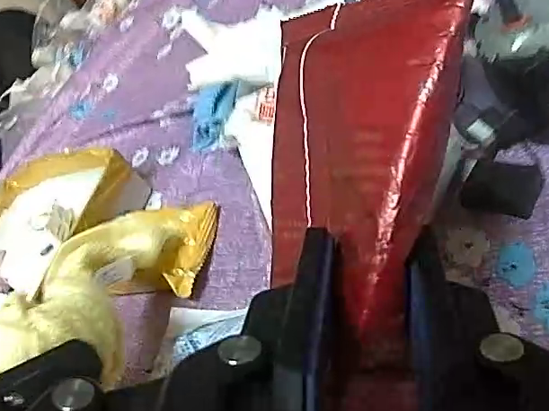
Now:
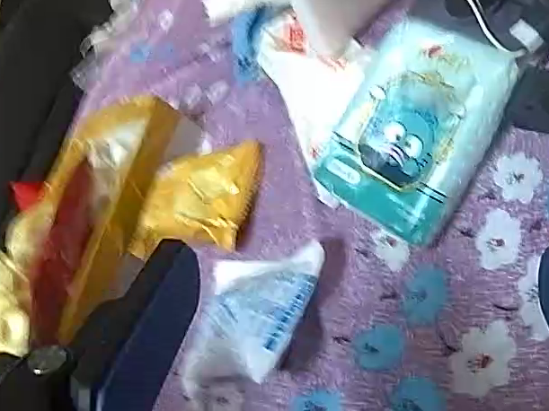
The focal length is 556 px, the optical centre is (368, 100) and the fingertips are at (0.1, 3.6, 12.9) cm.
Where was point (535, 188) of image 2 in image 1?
[484, 253]
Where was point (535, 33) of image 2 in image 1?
[490, 131]
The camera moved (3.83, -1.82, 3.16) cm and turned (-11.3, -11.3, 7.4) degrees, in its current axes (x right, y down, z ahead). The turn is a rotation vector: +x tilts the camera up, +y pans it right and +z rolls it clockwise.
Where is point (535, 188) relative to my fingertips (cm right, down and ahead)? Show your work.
In image 1: (484, 253)
Lens distortion: small
Without the rotation = (484, 253) rotated by (11.3, 11.3, -7.4) degrees = (612, 122)
Parallax in x = 612 − 535 = 77 px
Pixels from centre = 612 − 368 = 244 px
Depth = (focal length × move right − pixels from centre × move ahead) / parallax = (556 × 3.83 − 244 × 3.16) / 77 = (2129.48 − 771.04) / 77 = 1358.44 / 77 = 17.6 cm
Right of the camera ≈ 5.5 cm
Down from the camera ≈ 2.9 cm
Offset = (right, down, depth) − fingertips = (5.5, 2.9, 17.6) − (0.1, 3.6, 12.9) = (5.4, -0.7, 4.7) cm
Between the fingers? no
